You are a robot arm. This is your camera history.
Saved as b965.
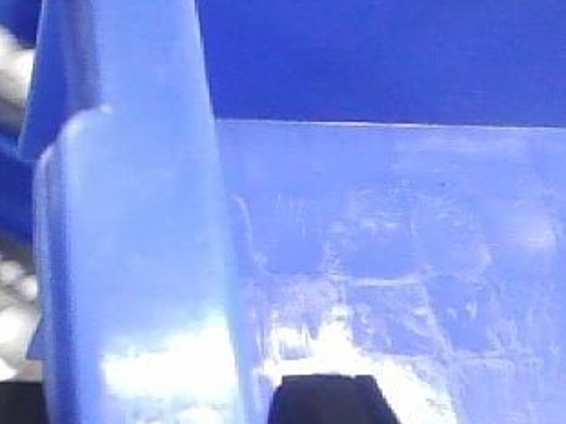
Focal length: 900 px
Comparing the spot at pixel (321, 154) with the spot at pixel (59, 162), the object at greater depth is the spot at pixel (321, 154).
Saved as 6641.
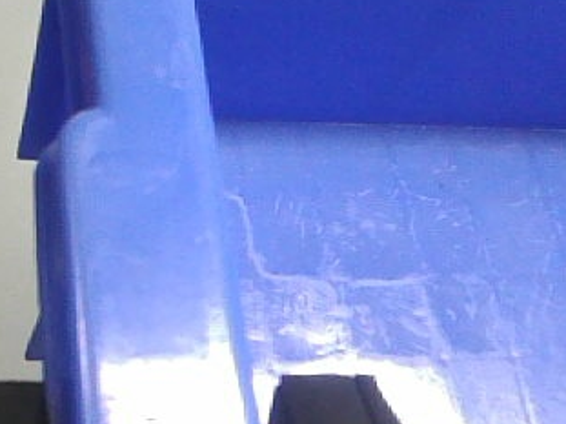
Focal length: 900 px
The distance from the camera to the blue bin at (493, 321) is 12.7 inches.
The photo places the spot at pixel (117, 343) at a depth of 3.8 inches.
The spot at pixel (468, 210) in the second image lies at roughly 13.6 inches from the camera.
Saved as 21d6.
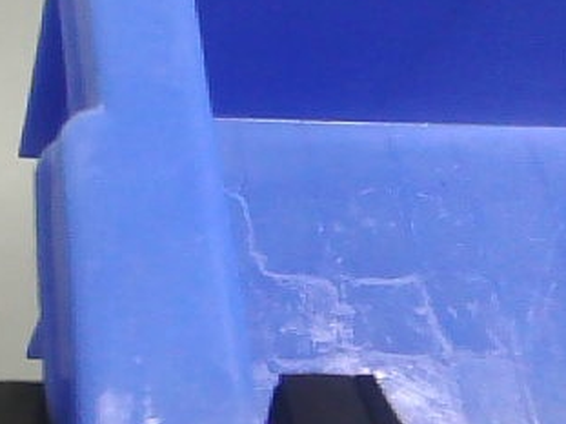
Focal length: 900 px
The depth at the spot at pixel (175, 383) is 3.9 inches.
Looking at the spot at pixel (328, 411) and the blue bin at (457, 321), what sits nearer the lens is the spot at pixel (328, 411).
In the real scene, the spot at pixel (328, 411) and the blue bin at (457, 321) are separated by 9.2 inches, point to point.
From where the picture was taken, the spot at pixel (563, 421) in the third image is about 12.7 inches away.
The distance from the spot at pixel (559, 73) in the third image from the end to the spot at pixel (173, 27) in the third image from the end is 9.6 inches.
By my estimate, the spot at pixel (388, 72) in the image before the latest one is 12.1 inches from the camera.
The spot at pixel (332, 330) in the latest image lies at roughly 11.7 inches from the camera.
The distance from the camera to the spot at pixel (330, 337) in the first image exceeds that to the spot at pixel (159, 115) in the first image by 7.3 inches.
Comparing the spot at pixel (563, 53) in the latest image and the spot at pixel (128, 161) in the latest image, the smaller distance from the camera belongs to the spot at pixel (128, 161) in the latest image.
